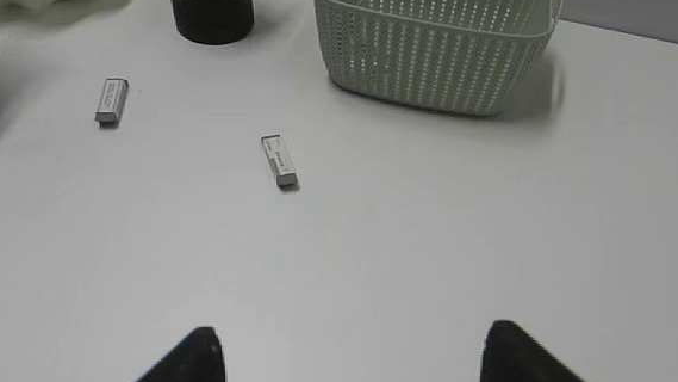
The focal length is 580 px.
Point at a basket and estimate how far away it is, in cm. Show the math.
Location: (436, 47)
Opposite edges: (322, 50), (542, 50)
Span in the image = 542 - 322 = 220 px
Physical span: about 18.5 cm
Distance = focal length * physical span / span in the image = 580 * 18.5 / 220 = 48.8 cm
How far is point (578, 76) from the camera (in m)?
0.583
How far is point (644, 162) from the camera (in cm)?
51.1
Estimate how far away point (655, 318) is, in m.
0.410
